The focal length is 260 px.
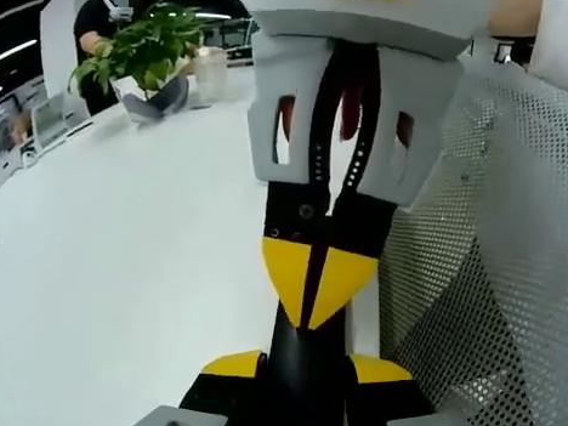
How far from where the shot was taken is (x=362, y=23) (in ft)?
0.194

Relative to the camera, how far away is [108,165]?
353 mm

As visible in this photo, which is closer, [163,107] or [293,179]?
[293,179]

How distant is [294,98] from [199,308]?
13.3 centimetres

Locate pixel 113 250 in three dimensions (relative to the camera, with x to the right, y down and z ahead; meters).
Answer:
(-0.157, 0.031, 0.195)

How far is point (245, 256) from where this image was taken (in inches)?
7.25

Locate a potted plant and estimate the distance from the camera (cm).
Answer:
(145, 47), 45.6 cm

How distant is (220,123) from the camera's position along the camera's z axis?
1.448 ft

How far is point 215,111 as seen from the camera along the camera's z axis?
0.519 metres

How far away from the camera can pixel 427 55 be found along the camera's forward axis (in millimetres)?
66

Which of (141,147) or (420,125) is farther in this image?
(141,147)

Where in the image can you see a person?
(108, 17)

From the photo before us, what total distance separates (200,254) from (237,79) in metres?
0.921

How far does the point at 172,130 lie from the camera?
0.440 m

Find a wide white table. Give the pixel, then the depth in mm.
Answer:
(114, 278), 170 mm

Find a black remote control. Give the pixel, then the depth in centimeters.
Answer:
(302, 405), 8.3 centimeters

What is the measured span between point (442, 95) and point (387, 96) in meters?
0.021

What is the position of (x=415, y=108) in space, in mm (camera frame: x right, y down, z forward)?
(45, -38, 76)

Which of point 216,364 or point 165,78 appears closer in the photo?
point 216,364

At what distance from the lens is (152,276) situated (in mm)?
172

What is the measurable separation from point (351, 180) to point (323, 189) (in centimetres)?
1.1
